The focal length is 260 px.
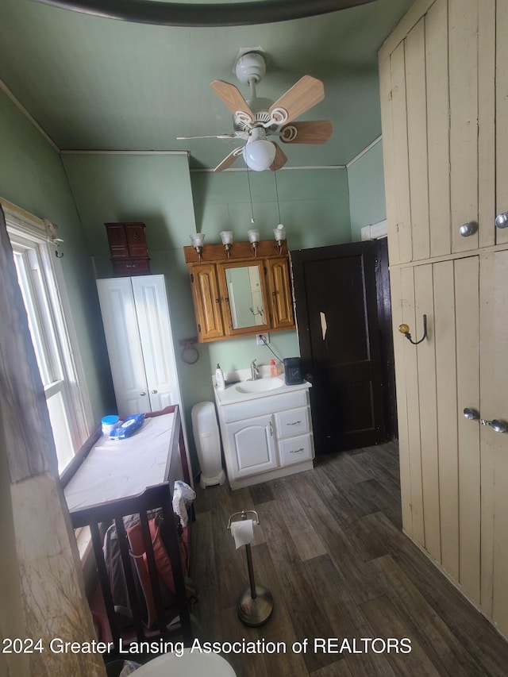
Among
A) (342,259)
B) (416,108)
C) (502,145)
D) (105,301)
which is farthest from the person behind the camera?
(342,259)

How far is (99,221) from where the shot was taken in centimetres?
201

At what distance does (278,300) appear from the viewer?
2.32 meters

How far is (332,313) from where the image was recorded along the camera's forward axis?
2.30 meters

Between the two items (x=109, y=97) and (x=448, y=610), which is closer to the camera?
(x=448, y=610)

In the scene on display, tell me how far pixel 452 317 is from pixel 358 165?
196 cm

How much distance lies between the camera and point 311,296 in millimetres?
2264

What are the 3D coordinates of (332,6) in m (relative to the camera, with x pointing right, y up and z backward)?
(0.25, 1.07, -0.85)

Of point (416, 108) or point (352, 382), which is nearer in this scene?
point (416, 108)

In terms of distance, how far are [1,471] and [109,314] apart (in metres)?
1.42

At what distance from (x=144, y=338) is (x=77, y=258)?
719 millimetres

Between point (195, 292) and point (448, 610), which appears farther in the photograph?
point (195, 292)

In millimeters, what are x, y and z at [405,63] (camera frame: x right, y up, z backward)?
(670, 1216, -1160)

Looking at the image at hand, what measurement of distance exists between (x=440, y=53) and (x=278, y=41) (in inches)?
26.7

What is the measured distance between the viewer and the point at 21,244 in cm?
132

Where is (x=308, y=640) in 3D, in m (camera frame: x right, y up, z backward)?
(0.24, -1.32, -1.15)

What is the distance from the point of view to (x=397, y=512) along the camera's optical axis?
171cm

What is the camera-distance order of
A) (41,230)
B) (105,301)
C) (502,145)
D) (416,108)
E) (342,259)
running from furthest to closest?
(342,259) → (105,301) → (41,230) → (416,108) → (502,145)

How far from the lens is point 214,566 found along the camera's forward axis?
1530 millimetres

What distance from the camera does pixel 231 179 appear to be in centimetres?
232

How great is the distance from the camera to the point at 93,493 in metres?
1.15

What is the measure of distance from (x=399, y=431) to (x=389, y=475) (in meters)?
0.78

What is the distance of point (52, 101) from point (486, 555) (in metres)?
3.01
